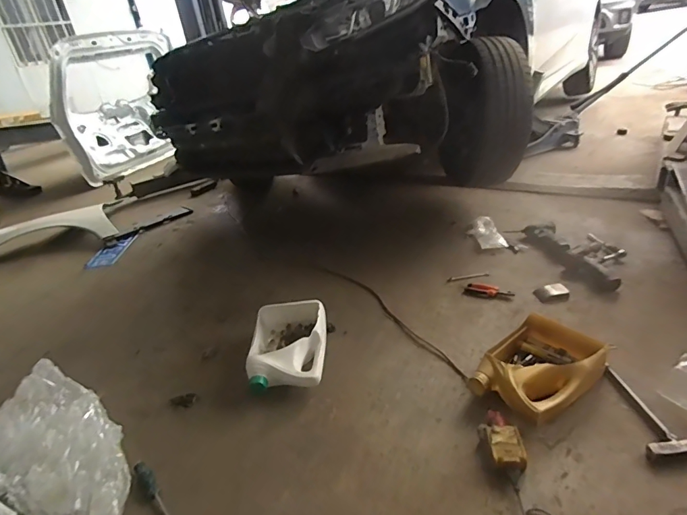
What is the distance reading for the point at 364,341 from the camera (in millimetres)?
1219

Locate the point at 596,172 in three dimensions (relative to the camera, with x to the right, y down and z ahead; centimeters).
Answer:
(138.0, -46.5, 227.4)

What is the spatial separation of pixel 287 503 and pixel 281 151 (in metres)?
1.108

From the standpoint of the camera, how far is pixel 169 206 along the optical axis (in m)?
2.512

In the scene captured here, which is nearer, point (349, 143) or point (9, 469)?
point (9, 469)

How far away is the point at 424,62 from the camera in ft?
4.329

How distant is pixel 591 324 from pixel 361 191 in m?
1.370

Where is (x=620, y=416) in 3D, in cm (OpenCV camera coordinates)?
(60.6, 34.9, 91.3)

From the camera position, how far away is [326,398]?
1.050 meters

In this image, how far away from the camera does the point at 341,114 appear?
4.721 ft

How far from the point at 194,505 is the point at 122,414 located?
36.0 centimetres

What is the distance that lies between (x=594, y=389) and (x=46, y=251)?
242.1cm

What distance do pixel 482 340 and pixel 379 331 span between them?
0.963ft

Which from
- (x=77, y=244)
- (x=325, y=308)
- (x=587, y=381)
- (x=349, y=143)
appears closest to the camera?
(x=587, y=381)

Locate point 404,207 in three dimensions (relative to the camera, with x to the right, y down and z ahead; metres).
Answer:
(0.302, -0.249, 2.065)

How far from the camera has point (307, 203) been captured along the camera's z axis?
231.4cm

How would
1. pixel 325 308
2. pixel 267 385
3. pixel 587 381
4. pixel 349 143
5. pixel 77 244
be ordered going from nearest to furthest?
1. pixel 587 381
2. pixel 267 385
3. pixel 325 308
4. pixel 349 143
5. pixel 77 244

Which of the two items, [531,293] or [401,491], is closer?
[401,491]

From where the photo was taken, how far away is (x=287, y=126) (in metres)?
1.400

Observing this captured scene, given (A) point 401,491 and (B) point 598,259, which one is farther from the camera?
(B) point 598,259

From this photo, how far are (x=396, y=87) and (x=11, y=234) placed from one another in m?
2.101

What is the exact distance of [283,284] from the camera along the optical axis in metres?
1.485

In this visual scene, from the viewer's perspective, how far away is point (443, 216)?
1945 mm
